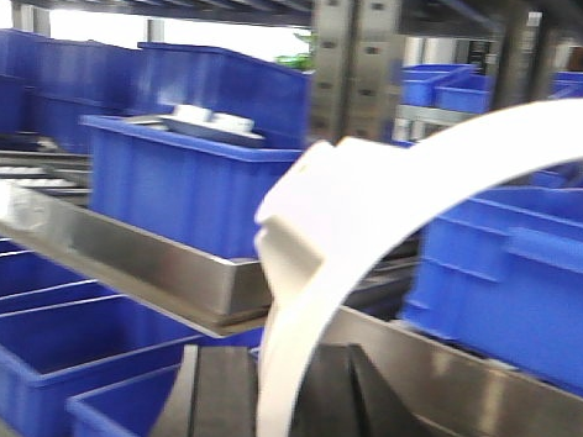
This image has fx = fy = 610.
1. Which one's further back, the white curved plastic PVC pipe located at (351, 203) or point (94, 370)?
Point (94, 370)
